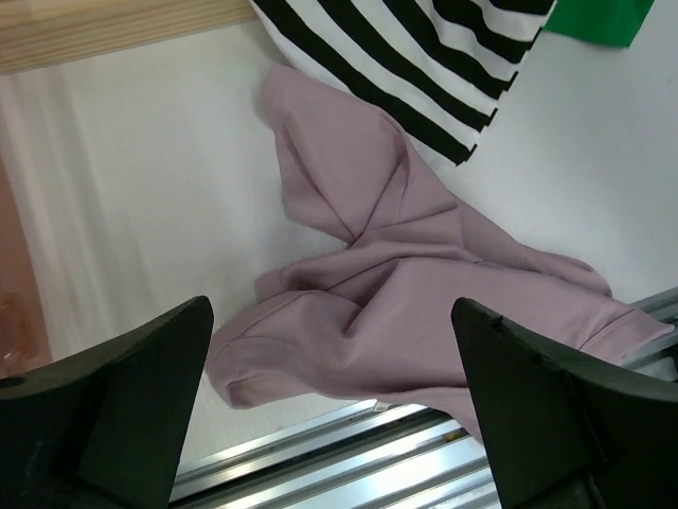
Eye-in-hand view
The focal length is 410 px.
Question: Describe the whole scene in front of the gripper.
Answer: A crumpled mauve cloth lies on a white surface between two dark gripper fingers, with part of it hanging over ridged metal rails. A black and white striped fabric and a bit of something green are at the top. A wooden strip runs along the upper left, and something brownish-pink and see-through is at the left edge.

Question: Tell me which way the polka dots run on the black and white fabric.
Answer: It has stripes, not polka dots.

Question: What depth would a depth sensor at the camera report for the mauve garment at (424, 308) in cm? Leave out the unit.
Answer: 30

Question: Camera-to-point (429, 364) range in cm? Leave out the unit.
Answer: 32

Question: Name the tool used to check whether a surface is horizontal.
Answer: A spirit level

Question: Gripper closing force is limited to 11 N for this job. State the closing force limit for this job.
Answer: 11 N

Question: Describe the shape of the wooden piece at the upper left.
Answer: It is a long, straight strip.

